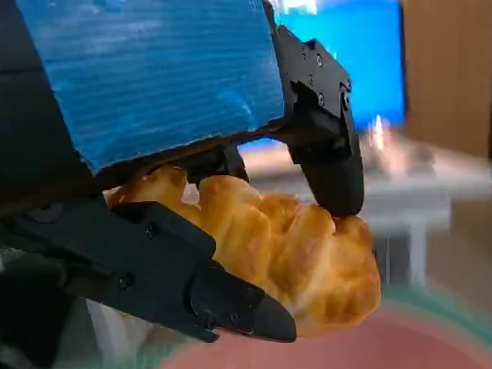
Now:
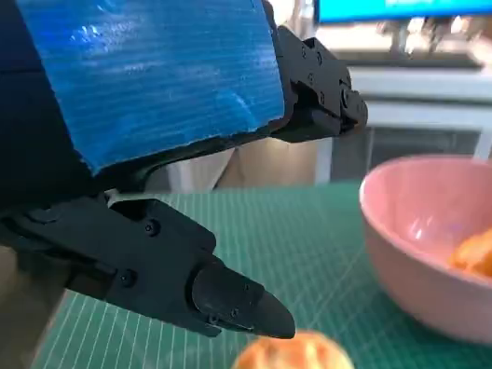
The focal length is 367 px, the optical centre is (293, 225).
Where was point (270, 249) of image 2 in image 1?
out of view
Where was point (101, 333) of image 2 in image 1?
out of view
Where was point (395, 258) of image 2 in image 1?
out of view
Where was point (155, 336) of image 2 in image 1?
out of view
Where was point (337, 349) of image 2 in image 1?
out of view
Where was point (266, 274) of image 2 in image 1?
out of view
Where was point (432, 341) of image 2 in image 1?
out of view
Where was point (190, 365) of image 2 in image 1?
out of view
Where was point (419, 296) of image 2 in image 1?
out of view
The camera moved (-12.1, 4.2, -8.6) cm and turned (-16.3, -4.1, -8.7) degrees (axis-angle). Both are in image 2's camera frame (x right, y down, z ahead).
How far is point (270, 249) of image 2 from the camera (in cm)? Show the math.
Same point in image 1: out of view, so can't triangulate
Depth by eye: about 36.4 cm
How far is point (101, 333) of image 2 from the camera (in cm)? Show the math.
Same point in image 1: out of view, so can't triangulate
Depth by eye: about 27.3 cm
